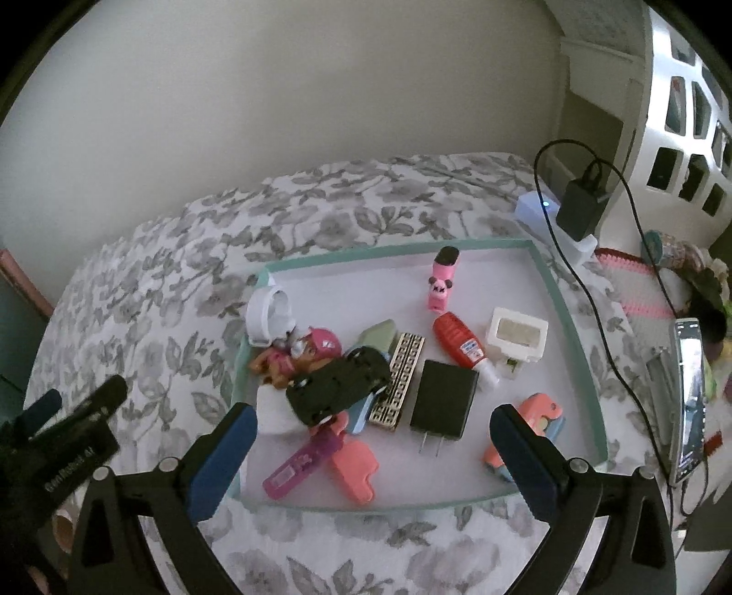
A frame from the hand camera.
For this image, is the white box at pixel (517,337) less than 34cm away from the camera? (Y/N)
Y

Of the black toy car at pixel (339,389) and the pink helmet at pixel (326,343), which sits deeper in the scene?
Comparing the pink helmet at pixel (326,343) and the black toy car at pixel (339,389), the more distant object is the pink helmet.

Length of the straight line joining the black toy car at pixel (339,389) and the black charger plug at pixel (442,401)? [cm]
The actual distance between the black toy car at pixel (339,389) and the black charger plug at pixel (442,401) is close to 7.1cm.

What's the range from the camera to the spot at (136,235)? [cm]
The z-distance from the camera to the spot at (136,235) is 48.0cm.

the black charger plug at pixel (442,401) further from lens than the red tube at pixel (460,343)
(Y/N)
N

